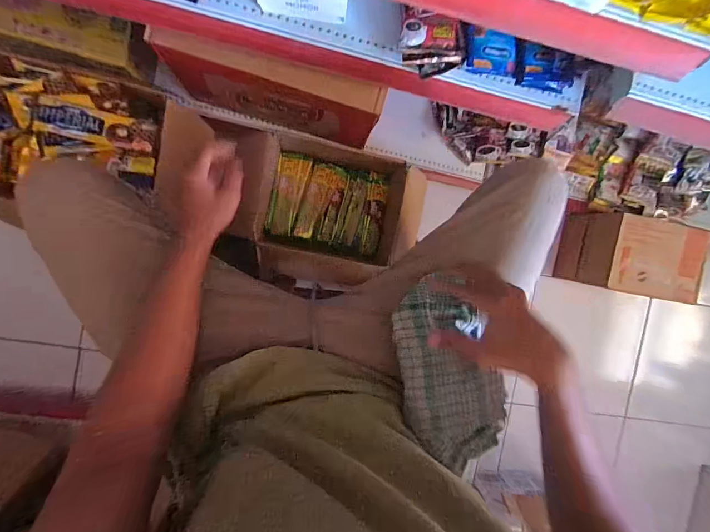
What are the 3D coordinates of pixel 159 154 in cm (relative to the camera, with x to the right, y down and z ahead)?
(-35.2, -20.1, 64.1)

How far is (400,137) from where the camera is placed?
91.8 centimetres

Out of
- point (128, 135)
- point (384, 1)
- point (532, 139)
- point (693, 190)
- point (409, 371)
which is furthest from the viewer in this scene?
point (693, 190)

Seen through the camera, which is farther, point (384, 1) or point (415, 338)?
point (384, 1)

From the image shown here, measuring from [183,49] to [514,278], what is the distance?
64.6 centimetres

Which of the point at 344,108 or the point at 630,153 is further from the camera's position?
the point at 630,153

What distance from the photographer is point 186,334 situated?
0.409 m

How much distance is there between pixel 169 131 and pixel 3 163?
0.980ft

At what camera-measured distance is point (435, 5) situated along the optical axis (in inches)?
18.93

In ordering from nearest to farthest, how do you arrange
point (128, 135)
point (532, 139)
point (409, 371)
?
point (409, 371)
point (128, 135)
point (532, 139)

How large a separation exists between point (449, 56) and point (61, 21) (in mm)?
713

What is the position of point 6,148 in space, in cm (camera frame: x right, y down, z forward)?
(-61.9, -21.0, 64.1)

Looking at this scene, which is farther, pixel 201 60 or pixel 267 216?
pixel 267 216

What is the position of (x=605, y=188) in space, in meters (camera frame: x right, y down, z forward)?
(0.669, -0.205, 0.913)

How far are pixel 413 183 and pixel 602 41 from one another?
0.458 metres

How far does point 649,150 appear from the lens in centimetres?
85.4

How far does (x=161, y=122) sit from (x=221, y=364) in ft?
1.543

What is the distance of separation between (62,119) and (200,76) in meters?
0.236

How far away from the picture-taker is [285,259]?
0.813 meters

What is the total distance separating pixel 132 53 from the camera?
69.6 cm

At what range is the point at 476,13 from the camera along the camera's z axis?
18.68 inches

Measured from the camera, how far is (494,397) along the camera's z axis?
39.1 cm

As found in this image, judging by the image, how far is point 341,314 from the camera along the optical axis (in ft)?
1.558
